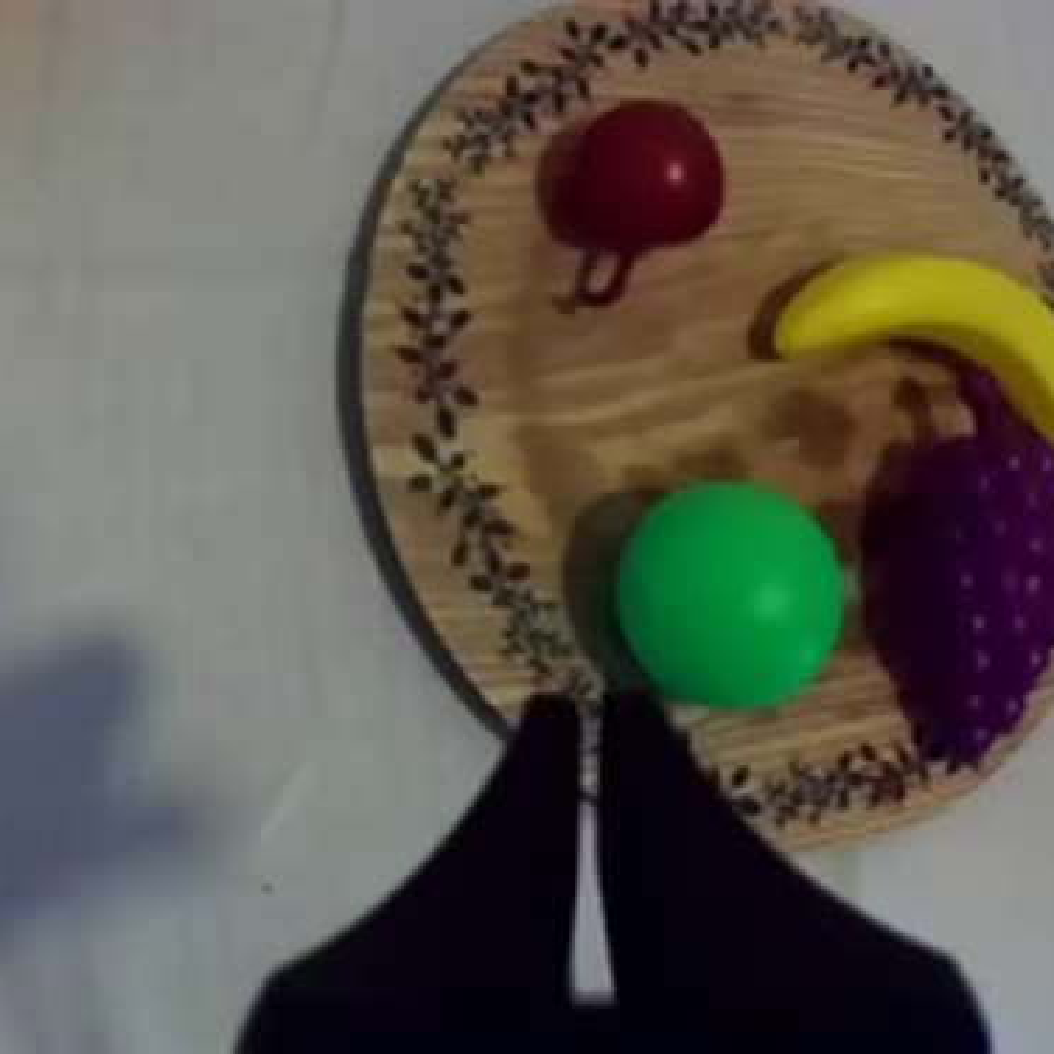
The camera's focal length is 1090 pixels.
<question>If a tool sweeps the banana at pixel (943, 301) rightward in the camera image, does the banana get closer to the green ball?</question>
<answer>no</answer>
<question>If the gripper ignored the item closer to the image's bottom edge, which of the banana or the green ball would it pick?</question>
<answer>the banana</answer>
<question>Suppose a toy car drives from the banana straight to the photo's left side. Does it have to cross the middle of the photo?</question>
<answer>yes</answer>
